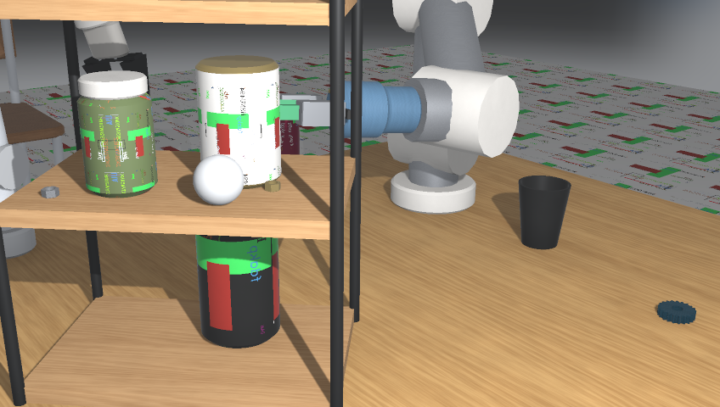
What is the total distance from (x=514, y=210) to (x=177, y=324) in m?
0.59

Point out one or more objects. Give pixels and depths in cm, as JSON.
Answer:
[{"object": "jar", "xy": [238, 289], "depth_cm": 77.3}, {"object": "gear", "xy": [677, 312], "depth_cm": 89.9}]

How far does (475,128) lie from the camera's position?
0.95 metres

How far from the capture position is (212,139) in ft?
2.34

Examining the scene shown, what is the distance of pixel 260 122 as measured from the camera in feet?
2.33

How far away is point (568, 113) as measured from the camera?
458.0 centimetres

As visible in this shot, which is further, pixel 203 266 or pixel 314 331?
pixel 314 331

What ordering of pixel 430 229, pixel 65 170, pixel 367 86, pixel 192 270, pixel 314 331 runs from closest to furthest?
pixel 65 170, pixel 314 331, pixel 367 86, pixel 192 270, pixel 430 229

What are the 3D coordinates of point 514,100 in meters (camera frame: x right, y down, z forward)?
(0.193, -0.129, 1.007)

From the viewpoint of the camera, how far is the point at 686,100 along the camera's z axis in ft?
16.21

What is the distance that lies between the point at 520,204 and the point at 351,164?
1.197ft

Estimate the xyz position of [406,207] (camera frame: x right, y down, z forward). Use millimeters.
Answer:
(70, 6, 1227)

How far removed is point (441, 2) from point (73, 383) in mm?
687

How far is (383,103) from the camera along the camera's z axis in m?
0.94

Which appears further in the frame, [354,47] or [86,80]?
[354,47]

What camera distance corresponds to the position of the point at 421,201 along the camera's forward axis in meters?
1.21

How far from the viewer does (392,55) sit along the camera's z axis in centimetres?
643.5

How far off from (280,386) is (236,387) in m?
0.04
